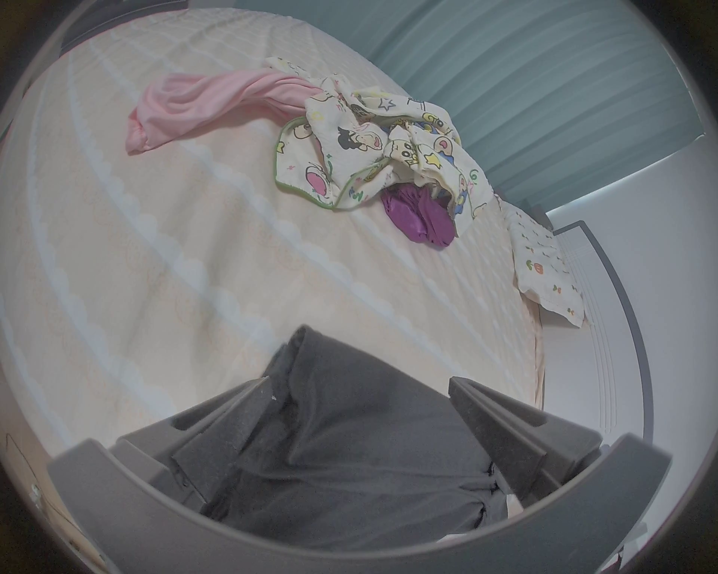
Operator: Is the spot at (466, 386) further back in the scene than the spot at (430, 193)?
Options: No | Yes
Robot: No
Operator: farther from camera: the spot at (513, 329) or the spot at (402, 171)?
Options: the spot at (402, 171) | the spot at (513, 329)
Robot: the spot at (513, 329)
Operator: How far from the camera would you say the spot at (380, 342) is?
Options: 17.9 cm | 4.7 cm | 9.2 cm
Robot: 17.9 cm
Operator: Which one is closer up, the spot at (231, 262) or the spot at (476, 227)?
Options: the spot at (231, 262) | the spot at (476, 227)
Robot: the spot at (231, 262)
